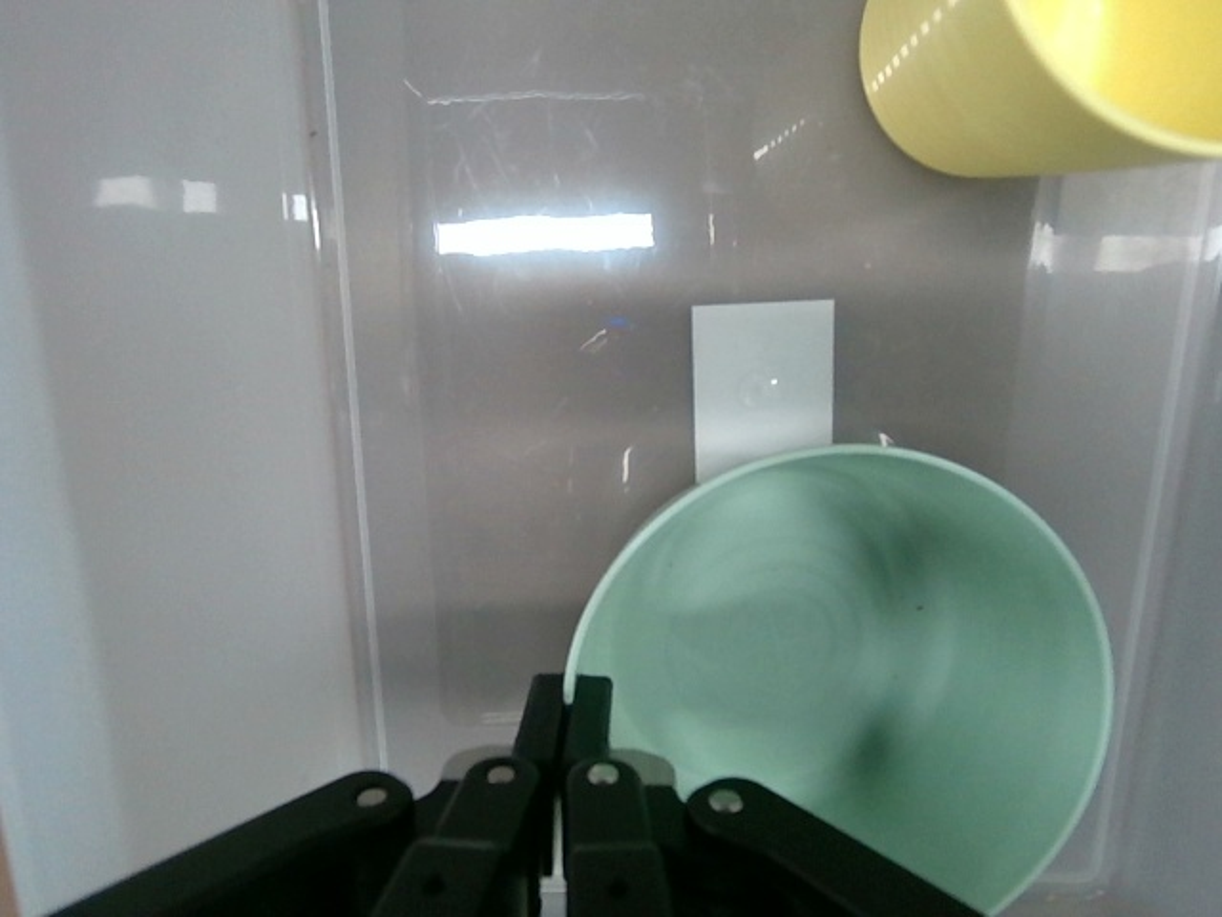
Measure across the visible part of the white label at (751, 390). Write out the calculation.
Physical span ≈ 3.5 cm
Endpoints: (694, 391), (833, 389)
Span in pixels = √((833 − 694)² + (391 − 389)²) = 139 px
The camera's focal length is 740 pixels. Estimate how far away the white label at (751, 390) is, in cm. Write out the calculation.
Depth = focal length × physical span / span in pixels = 740 × 3.5 / 139 = 18.6 cm
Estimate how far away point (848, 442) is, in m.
0.189
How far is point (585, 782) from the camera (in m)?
0.116
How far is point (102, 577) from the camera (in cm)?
19.8
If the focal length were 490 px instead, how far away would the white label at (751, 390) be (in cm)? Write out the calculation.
Depth = focal length × physical span / span in pixels = 490 × 3.5 / 139 = 12.3 cm
